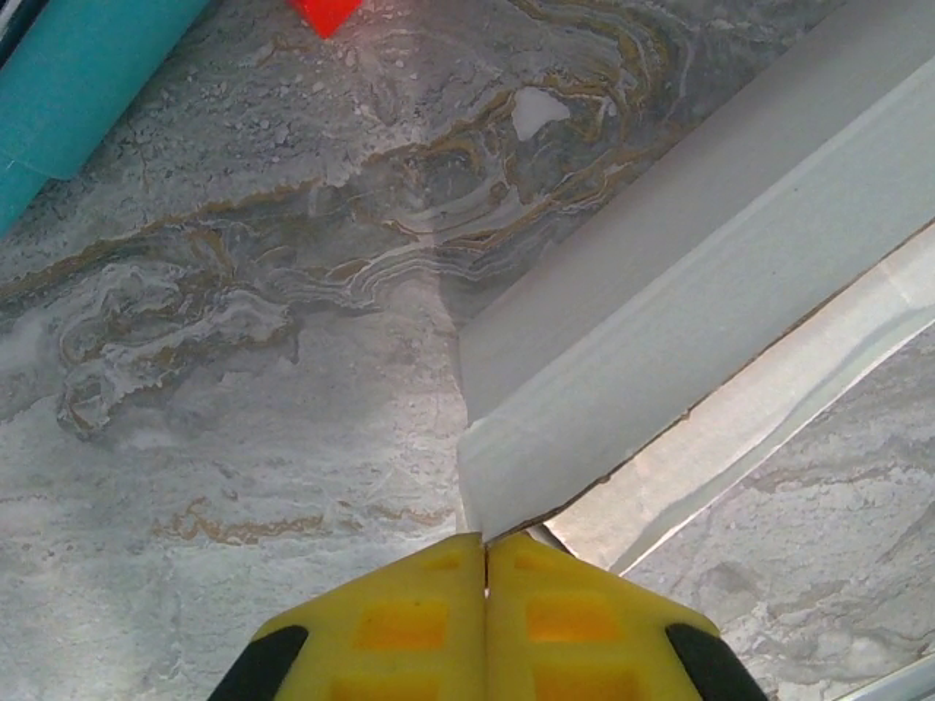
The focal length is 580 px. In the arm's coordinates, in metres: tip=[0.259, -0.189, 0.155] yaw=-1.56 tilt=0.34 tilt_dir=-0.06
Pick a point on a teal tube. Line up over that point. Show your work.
Teal tube: pixel (79, 66)
Where the gripper would land: (473, 399)
Offset right in the image ≈ -0.129 m
Offset up in the image ≈ 0.117 m
Image right, in the arm's axes = (cos(yaw), sin(yaw)) = (cos(-1.56), sin(-1.56)) = (0.011, -1.000)
Image up, in the arm's axes = (-sin(yaw), cos(yaw)) = (1.000, 0.011)
Move = offset right · image right + offset up · image up = -0.129 · (0.011, -1.000) + 0.117 · (1.000, 0.011) = (0.116, 0.130) m
New position = tip + move = (0.259, -0.189) + (0.116, 0.130) = (0.375, -0.059) m
Length of the move = √(0.116² + 0.130²) = 0.174 m
Lined up before the move (within 0.02 m)? 0.174 ≥ 0.02, so no
